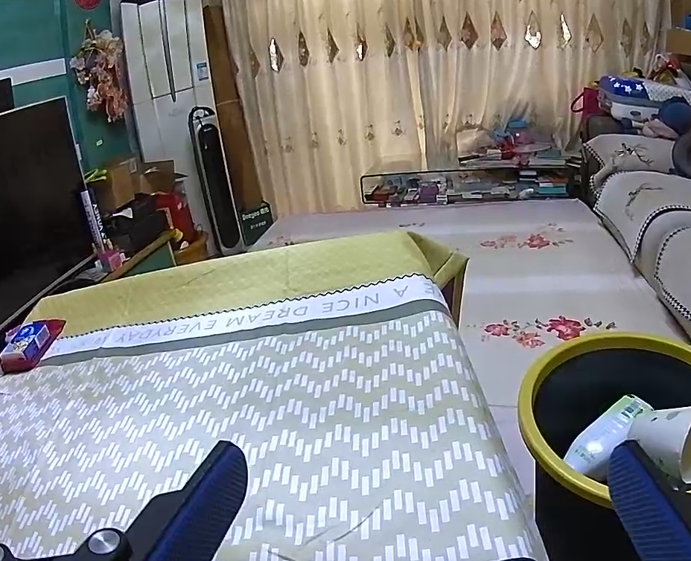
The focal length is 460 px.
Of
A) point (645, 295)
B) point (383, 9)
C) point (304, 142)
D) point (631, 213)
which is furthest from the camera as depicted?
point (304, 142)

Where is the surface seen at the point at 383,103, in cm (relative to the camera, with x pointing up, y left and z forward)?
(115.7, -21.5, 282.5)

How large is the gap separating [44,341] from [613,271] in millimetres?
1733

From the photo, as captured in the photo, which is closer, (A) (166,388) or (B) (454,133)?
(A) (166,388)

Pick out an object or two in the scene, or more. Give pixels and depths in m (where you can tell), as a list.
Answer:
- white-green carton (602,434): 0.398 m
- tablecloth (282,401): 0.367 m
- red-and-blue tissue pack (30,343)

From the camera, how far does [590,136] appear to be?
2.140m

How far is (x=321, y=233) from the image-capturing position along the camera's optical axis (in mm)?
2484

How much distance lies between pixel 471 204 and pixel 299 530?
7.919 ft

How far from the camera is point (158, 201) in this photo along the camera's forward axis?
237.7 centimetres

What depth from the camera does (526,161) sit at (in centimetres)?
242.5

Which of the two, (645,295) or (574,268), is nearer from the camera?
(645,295)

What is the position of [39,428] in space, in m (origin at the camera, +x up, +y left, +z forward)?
(-0.141, 0.331, 0.385)

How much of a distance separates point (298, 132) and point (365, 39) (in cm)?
75.2

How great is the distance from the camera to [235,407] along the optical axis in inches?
14.59

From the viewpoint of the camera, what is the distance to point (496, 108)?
2663mm

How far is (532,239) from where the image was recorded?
6.224 feet

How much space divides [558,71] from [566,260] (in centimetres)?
150.6

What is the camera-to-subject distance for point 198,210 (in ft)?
8.821
